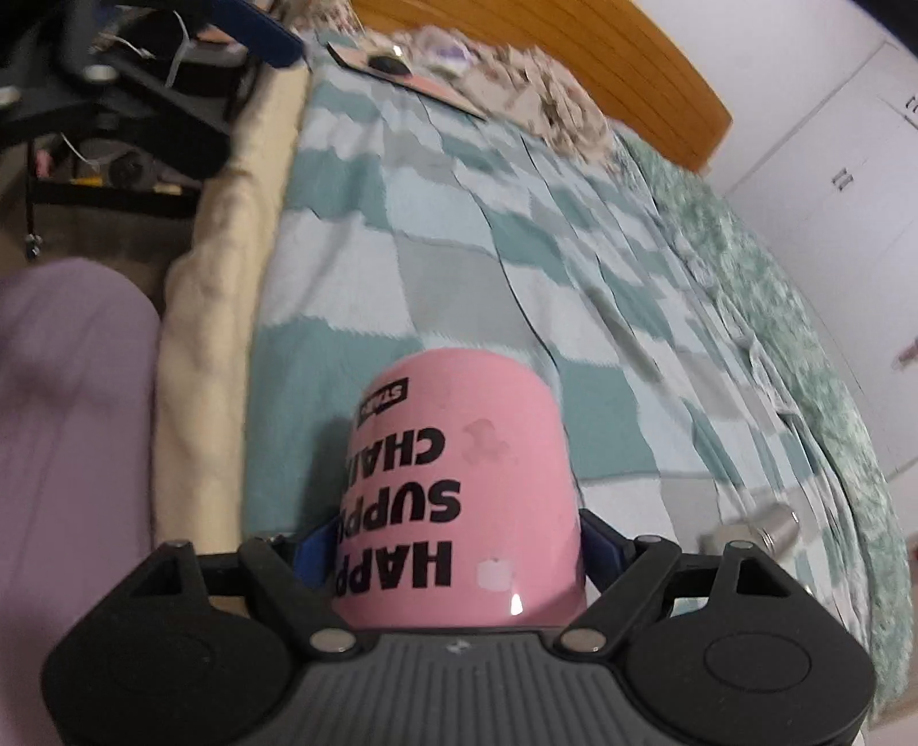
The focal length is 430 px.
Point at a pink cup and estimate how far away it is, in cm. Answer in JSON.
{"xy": [460, 527], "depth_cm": 9.4}
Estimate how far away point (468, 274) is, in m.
0.29
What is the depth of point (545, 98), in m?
0.77
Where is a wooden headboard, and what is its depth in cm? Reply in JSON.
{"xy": [632, 71], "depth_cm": 107.7}
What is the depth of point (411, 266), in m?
0.26
